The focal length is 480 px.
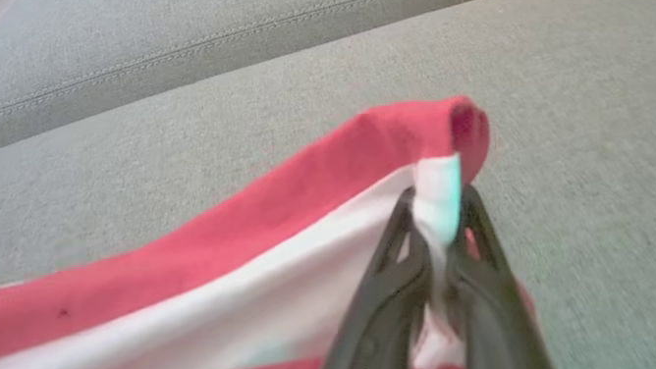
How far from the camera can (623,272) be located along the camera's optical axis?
157 mm

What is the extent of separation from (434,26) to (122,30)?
335mm

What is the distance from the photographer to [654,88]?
0.709 ft

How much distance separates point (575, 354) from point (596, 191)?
0.235 feet

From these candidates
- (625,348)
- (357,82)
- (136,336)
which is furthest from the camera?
(357,82)

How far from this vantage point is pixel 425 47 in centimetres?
29.9

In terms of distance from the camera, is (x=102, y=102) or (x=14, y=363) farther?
(x=102, y=102)

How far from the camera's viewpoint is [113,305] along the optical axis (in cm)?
18.5

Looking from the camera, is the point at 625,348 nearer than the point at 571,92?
Yes

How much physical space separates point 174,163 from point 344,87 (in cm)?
10.0

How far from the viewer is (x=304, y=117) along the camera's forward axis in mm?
275

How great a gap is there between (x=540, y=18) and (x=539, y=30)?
1.8cm

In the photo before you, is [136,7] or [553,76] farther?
[136,7]

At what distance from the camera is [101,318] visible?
18.5cm

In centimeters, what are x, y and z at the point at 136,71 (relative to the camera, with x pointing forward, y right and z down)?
(50.4, -17.9, -10.9)

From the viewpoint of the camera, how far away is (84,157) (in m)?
0.310

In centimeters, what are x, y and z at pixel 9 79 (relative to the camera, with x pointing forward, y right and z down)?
(52.9, -30.3, -10.3)

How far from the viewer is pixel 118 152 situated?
0.304m

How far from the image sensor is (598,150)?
7.78 inches

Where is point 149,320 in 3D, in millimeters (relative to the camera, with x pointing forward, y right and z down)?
(171, -55, 43)

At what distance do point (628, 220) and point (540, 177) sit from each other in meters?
0.040

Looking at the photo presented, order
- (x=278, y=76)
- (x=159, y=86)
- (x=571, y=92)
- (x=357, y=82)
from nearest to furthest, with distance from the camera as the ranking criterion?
1. (x=571, y=92)
2. (x=357, y=82)
3. (x=278, y=76)
4. (x=159, y=86)

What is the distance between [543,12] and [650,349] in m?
0.237
